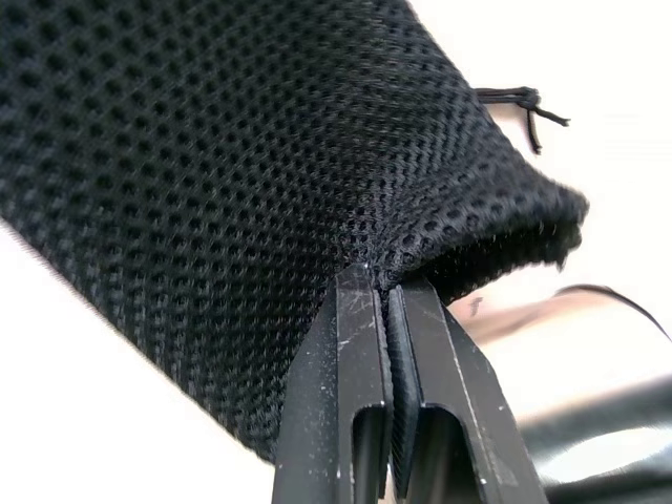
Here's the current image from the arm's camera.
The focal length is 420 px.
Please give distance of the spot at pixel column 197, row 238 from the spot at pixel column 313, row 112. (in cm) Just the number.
4.2
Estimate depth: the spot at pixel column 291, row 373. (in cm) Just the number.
6.4
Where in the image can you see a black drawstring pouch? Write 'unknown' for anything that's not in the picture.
column 242, row 179
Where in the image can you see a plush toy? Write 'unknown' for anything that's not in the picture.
unknown
